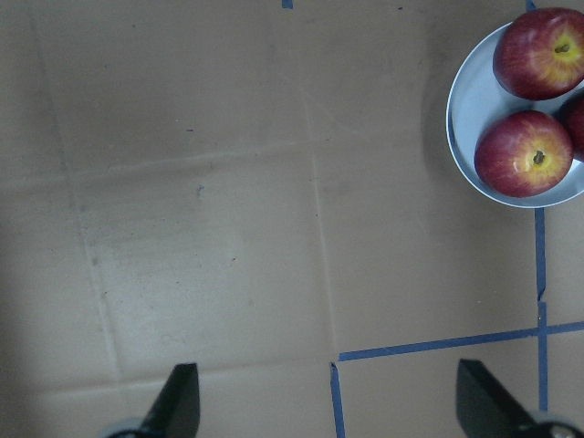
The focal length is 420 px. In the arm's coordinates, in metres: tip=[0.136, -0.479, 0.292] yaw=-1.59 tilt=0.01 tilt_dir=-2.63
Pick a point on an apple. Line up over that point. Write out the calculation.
Apple: pixel (524, 154)
Going straight down, the gripper lands at: (306, 243)
Error right in the picture ~ 0.190 m
Error up in the picture ~ 0.087 m
Picture right, in the arm's axes = (cos(yaw), sin(yaw)) = (cos(-1.59), sin(-1.59)) = (-0.019, -1.000)
Picture up, in the arm's axes = (-sin(yaw), cos(yaw)) = (1.000, -0.019)
Move = error right * picture right + error up * picture up = 0.190 * (-0.019, -1.000) + 0.087 * (1.000, -0.019) = (0.083, -0.192) m
Target = tip + move = (0.136, -0.479) + (0.083, -0.192) = (0.219, -0.671) m
Distance to move = sqrt(0.083**2 + (-0.192)**2) = 0.209 m
Already lined up (within 0.02 m)? 0.209 >= 0.02, so no
